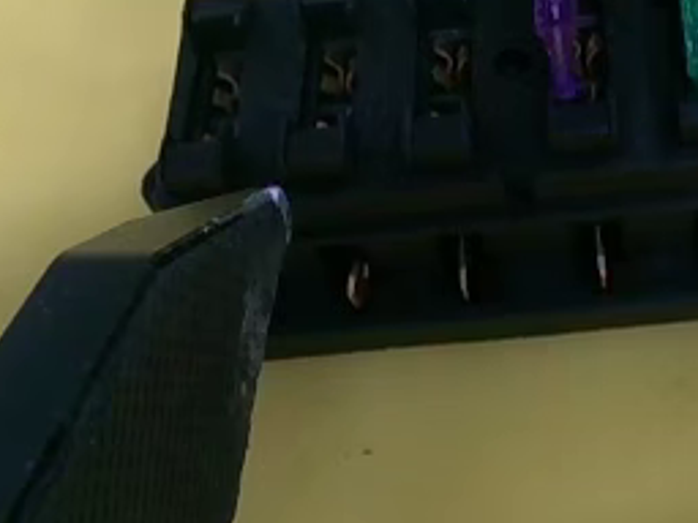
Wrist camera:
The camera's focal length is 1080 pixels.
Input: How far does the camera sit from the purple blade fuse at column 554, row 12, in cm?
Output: around 13.2 cm
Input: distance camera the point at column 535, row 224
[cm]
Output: around 13.6 cm
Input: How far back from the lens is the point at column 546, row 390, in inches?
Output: around 5.8 in
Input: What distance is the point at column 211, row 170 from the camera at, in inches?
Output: around 5.5 in
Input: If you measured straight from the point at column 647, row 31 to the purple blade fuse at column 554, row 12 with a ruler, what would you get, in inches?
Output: around 0.5 in
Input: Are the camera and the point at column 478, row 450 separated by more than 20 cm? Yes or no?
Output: no
